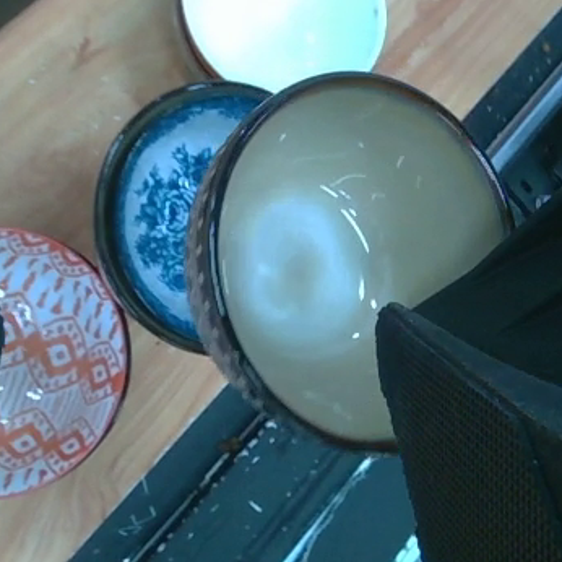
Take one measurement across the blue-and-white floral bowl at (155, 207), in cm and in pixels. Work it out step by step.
Real size ≈ 11.2 cm
Edges: (137, 322), (197, 82)
Apparent size = √((197 - 137)² + (322 - 82)²) = 247 px
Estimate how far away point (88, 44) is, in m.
0.429
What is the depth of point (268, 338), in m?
0.233
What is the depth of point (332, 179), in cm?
24.5
